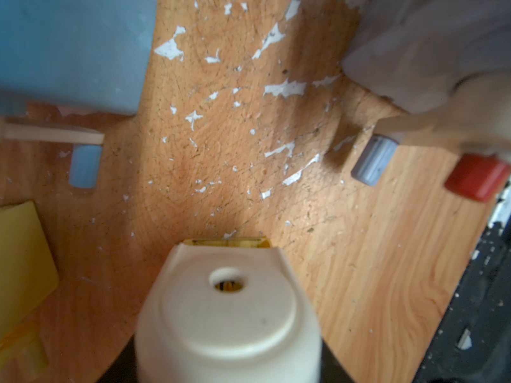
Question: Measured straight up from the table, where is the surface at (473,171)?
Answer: about 0.061 m

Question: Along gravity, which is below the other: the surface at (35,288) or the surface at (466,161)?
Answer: the surface at (35,288)

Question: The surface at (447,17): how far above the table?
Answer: about 0.055 m

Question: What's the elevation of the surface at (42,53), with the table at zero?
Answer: about 0.058 m

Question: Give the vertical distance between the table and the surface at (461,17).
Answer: about 0.058 m

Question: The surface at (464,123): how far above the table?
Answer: about 0.061 m

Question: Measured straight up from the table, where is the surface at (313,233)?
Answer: about 0.000 m

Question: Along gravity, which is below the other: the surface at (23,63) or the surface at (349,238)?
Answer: the surface at (349,238)

